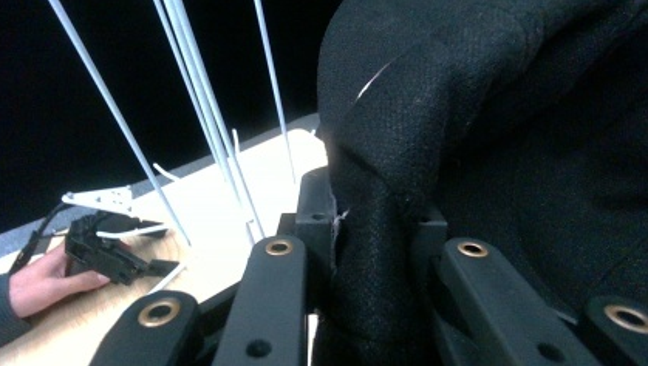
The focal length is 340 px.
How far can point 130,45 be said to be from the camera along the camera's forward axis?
3.514 feet

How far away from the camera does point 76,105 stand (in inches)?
42.68

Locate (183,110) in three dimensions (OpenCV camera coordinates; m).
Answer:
(-0.537, -0.278, 1.278)

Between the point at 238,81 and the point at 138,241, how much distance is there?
923mm

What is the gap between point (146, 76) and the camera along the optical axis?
1143 millimetres

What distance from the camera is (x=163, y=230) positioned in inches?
21.24

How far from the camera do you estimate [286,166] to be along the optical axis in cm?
66.8

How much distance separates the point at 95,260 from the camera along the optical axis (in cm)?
41.5

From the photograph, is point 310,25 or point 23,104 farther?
point 310,25

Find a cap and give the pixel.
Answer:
(491, 128)

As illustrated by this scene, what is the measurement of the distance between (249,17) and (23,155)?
884mm

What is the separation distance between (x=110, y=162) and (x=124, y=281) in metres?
1.00

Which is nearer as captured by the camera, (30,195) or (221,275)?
(221,275)

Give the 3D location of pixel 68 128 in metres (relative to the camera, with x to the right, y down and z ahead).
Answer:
(-0.851, -0.181, 1.109)

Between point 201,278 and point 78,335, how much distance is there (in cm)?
15.9

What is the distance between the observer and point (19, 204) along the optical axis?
116.0 centimetres

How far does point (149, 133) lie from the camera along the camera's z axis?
1.26 meters

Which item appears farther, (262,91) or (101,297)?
(262,91)
